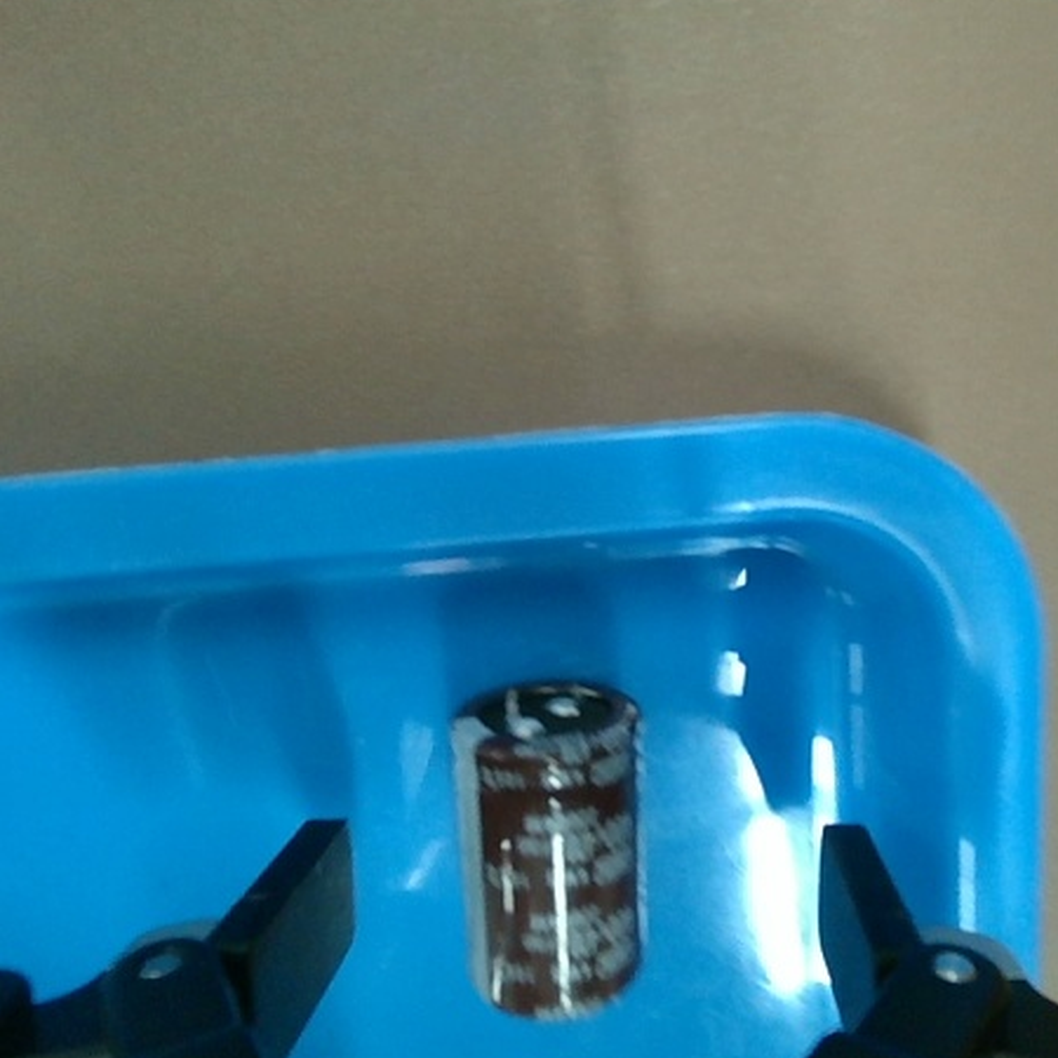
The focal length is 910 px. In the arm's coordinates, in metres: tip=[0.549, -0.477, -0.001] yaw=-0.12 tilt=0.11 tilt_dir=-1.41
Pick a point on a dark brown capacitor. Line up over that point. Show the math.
Dark brown capacitor: at (558, 847)
Where the gripper would land: (585, 883)
Offset right in the image ≈ -0.003 m
Offset up in the image ≈ 0.023 m
Image right, in the arm's axes = (cos(yaw), sin(yaw)) = (cos(-0.12), sin(-0.12)) = (0.993, -0.120)
Image up, in the arm's axes = (-sin(yaw), cos(yaw)) = (0.120, 0.993)
Move = offset right · image right + offset up · image up = -0.003 · (0.993, -0.120) + 0.023 · (0.120, 0.993) = (0.000, 0.023) m
Goal = tip + move = (0.549, -0.477) + (0.000, 0.023) = (0.549, -0.454) m
Distance to move = √(0.000² + 0.023²) = 0.023 m
Lined up before moving (within 0.02 m)? 0.023 ≥ 0.02, so no
